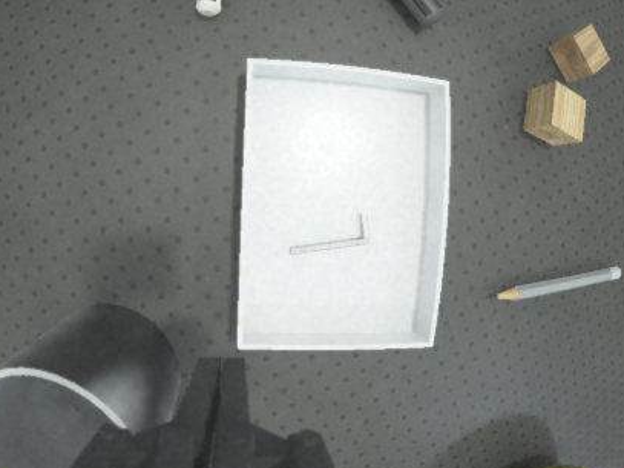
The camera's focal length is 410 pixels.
* **the block at pixel column 555, row 114 left/right from fingers (centimetres):** right by 20.0
* **gripper advance to level with the hex key at pixel column 338, row 243 (centimetres):** 10.3
* **tool-frame move to the pencil at pixel column 558, row 284 (centimetres):** right by 22.8, then up by 0.0, then forward by 10.5
* **the cube at pixel column 578, row 54 vertical displacement from TCP boresight, wrist camera (centimetres):** up by 16.4
* **closer to TCP (the mug at pixel column 55, row 419/the tray at pixel column 319, row 194):** tray
* **move to pixel column 515, row 401 in tool frame (centimetres):** right by 21.3, then down by 9.4, then forward by 11.2
